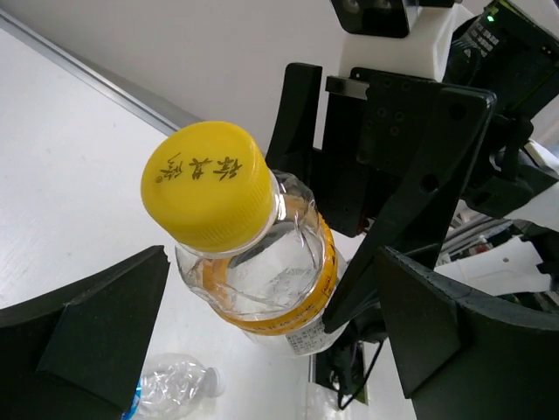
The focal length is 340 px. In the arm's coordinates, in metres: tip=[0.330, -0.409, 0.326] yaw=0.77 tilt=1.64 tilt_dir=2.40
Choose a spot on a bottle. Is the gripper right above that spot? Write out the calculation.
Bottle: at (257, 254)
Going straight down, the gripper lands at: (87, 410)
Error right in the image ≈ -0.023 m (measured in the arm's xy plane; from this camera angle, the point appears right of the landing spot)
Error up in the image ≈ -0.028 m (measured in the arm's xy plane; from this camera angle, the point appears above the landing spot)
Image right, in the arm's axes = (cos(yaw), sin(yaw)) = (cos(0.77), sin(0.77)) = (0.718, 0.696)
Image up, in the arm's axes = (-sin(yaw), cos(yaw)) = (-0.696, 0.718)
Move = error right × image right + error up × image up = -0.023 × (0.718, 0.696) + (-0.028) × (-0.696, 0.718) = (0.003, -0.036) m
Target = tip + move = (0.330, -0.409) + (0.003, -0.036) = (0.333, -0.445) m
Length of the move = √(0.003² + (-0.036)²) = 0.036 m
Lined up (within 0.02 m)? 0.036 ≥ 0.02, so no
